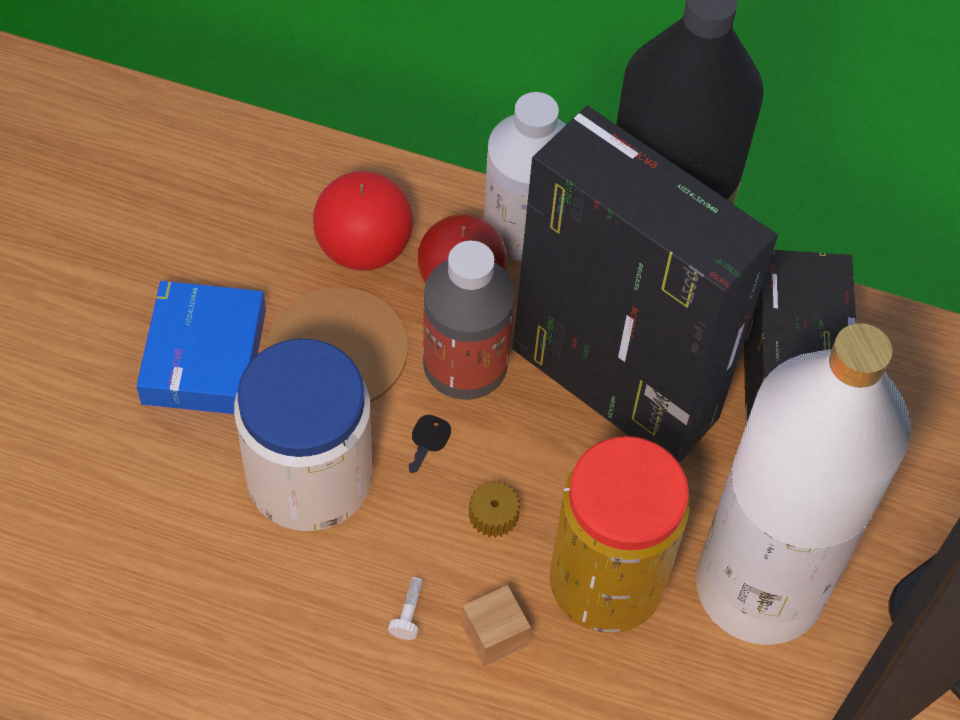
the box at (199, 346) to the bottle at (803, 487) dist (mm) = 463
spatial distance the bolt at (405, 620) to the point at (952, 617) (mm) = 452
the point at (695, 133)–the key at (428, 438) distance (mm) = 298
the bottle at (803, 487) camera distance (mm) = 979
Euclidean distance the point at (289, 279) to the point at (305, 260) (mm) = 20
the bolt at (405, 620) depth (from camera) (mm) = 1151
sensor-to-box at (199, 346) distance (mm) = 1239
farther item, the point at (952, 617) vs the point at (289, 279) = point at (289, 279)
